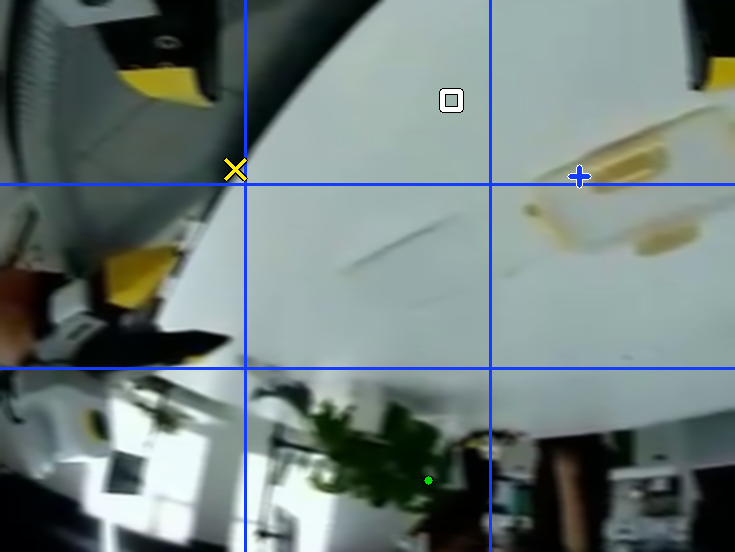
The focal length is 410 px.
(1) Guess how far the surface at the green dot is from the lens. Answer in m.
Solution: 0.82 meters
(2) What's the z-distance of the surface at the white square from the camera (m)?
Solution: 0.25 meters
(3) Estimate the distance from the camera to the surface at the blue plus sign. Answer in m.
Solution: 0.28 meters
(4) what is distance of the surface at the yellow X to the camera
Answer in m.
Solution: 0.39 meters
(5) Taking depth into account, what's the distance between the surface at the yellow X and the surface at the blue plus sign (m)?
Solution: 0.32 meters
